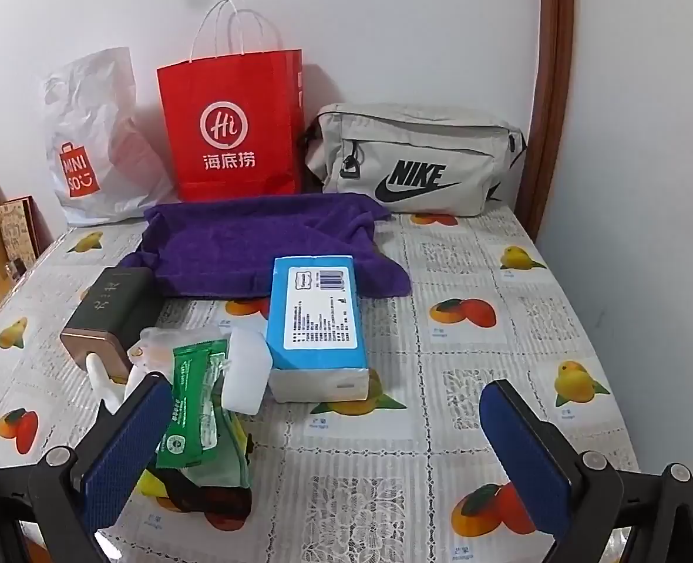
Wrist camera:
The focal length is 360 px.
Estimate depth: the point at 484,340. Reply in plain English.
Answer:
In camera coordinates, the point at 484,340 has a depth of 0.389 metres.
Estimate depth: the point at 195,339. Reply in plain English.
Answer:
In camera coordinates, the point at 195,339 has a depth of 0.345 metres.
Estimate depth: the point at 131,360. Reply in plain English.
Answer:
In camera coordinates, the point at 131,360 has a depth of 0.299 metres.
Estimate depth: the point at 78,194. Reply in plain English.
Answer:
In camera coordinates, the point at 78,194 has a depth of 0.511 metres.
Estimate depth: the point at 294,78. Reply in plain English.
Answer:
In camera coordinates, the point at 294,78 has a depth of 0.529 metres.
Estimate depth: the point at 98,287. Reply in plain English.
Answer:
In camera coordinates, the point at 98,287 has a depth of 0.351 metres.
